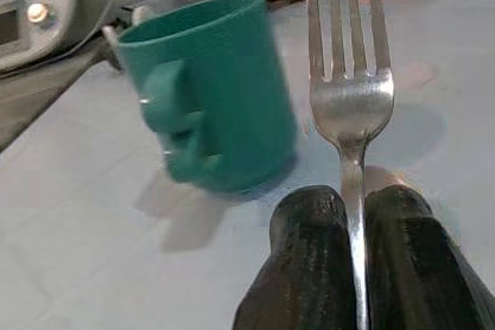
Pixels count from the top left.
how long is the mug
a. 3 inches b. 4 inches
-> b
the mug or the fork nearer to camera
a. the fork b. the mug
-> a
